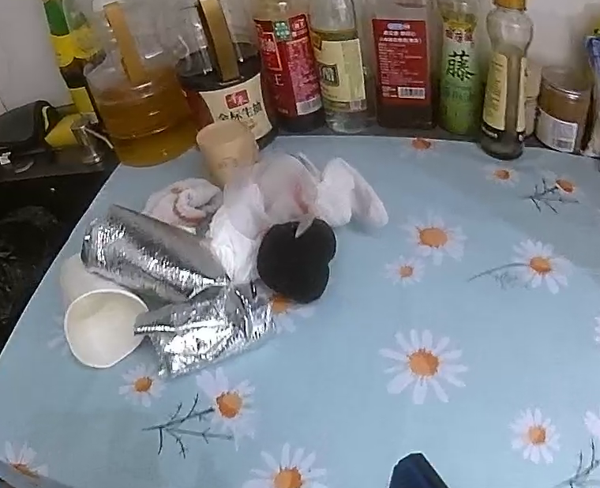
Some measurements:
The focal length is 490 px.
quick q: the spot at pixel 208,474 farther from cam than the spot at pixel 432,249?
No.
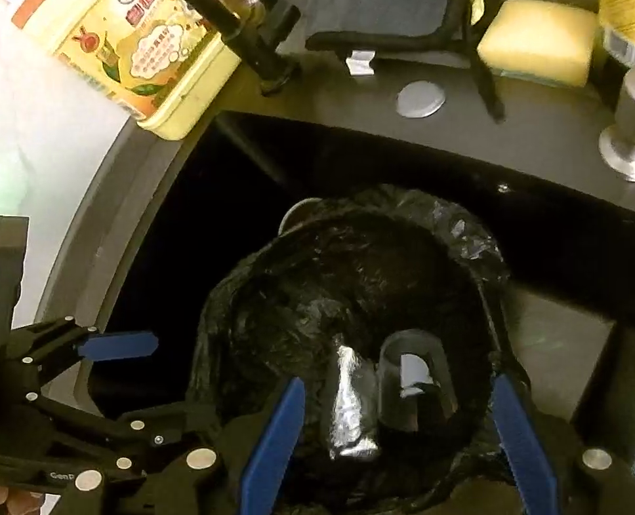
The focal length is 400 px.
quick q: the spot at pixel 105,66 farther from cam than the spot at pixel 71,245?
No.
